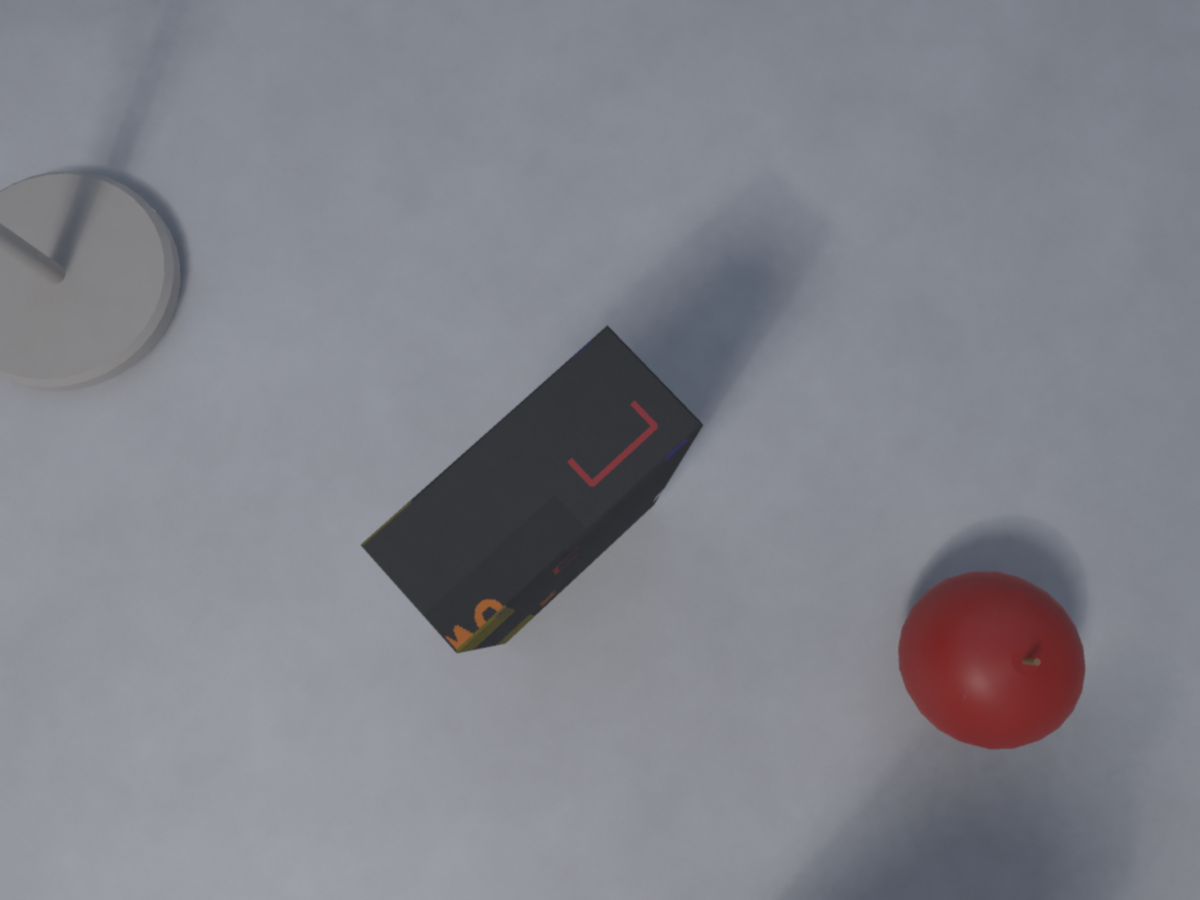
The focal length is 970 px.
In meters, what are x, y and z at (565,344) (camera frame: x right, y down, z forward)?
(-0.016, -0.050, 0.464)

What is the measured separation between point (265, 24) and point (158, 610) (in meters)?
0.294

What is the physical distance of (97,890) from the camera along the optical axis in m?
0.416

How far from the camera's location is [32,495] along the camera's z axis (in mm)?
446

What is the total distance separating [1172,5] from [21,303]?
590 mm

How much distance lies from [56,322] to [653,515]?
0.288 metres

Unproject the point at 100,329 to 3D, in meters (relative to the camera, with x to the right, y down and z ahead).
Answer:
(-0.229, -0.055, 0.446)

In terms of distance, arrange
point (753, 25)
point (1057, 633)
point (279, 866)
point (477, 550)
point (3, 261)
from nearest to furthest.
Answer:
point (477, 550) → point (1057, 633) → point (279, 866) → point (3, 261) → point (753, 25)

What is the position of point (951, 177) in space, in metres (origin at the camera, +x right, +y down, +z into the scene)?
(0.175, -0.136, 0.485)

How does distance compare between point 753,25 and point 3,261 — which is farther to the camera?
point 753,25

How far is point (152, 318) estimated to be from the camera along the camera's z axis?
17.65 inches

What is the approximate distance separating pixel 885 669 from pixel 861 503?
0.076 m

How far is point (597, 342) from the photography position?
0.277m

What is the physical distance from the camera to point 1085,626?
1.462ft

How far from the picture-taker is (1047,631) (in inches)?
14.97

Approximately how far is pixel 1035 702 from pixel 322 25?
454mm

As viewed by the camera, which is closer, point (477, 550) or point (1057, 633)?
point (477, 550)

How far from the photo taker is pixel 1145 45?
50.0 cm

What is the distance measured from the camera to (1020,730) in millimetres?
381

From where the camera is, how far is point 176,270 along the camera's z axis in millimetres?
459

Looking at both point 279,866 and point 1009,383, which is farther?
point 1009,383

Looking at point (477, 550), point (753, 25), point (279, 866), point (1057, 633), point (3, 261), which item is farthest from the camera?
point (753, 25)

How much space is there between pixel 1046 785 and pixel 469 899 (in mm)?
259
